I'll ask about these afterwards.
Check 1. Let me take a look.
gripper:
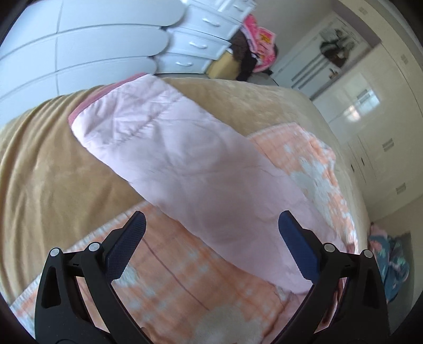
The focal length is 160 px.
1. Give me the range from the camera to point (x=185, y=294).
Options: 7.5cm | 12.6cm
12.6cm
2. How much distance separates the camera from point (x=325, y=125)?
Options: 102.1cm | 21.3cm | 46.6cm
102.1cm
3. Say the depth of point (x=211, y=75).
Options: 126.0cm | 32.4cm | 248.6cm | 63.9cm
126.0cm
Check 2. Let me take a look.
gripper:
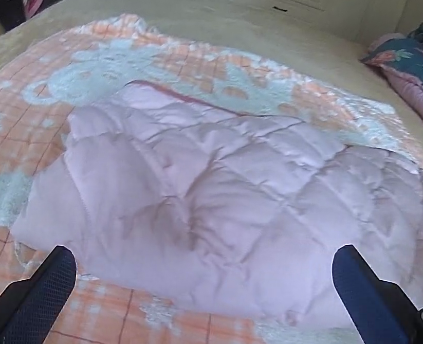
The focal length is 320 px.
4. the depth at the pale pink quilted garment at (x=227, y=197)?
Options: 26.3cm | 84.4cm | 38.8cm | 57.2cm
26.3cm
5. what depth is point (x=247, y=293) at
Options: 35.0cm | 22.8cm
22.8cm
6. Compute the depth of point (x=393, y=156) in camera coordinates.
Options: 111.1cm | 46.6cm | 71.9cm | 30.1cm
46.6cm
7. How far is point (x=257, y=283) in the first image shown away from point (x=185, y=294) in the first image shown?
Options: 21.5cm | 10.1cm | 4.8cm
10.1cm
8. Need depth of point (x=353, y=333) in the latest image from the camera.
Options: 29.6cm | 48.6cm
29.6cm
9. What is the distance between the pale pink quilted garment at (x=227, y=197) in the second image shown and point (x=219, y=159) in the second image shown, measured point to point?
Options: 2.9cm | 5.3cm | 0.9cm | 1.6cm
5.3cm
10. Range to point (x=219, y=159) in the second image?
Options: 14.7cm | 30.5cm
30.5cm
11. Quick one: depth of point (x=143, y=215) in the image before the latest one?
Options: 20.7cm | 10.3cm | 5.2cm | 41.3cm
10.3cm
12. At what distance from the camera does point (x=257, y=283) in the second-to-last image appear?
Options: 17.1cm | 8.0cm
17.1cm
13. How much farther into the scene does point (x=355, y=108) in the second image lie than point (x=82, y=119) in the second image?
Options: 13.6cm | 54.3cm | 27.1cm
54.3cm
